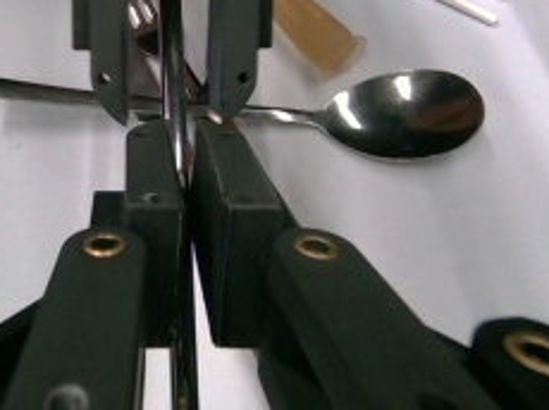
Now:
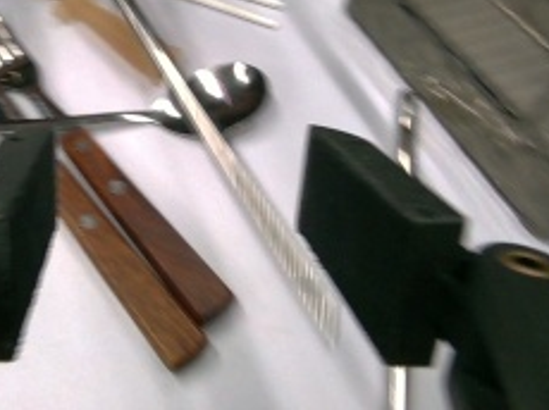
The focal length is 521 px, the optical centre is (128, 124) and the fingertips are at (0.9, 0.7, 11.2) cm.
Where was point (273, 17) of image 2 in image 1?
[492, 9]
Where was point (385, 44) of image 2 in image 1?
out of view
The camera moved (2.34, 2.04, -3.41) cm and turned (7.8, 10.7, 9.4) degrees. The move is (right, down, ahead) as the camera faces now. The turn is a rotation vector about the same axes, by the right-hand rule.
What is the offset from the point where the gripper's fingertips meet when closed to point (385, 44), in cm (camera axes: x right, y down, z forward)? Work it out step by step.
Match in image 1: out of view, so can't triangulate
Depth ≈ 24.4 cm
Right of the camera = (x - centre x) * depth / focal length = (385 - 128) * 24.4 / 521 = 12.0 cm
Down from the camera = (y - centre y) * depth / focal length = (44 - 124) * 24.4 / 521 = -3.7 cm
From the fingertips = (right, down, depth) - fingertips = (12.0, -3.7, 24.4) - (0.9, 0.7, 11.2) = (11.1, -4.4, 13.2) cm
Is that point where the fingertips would close? no
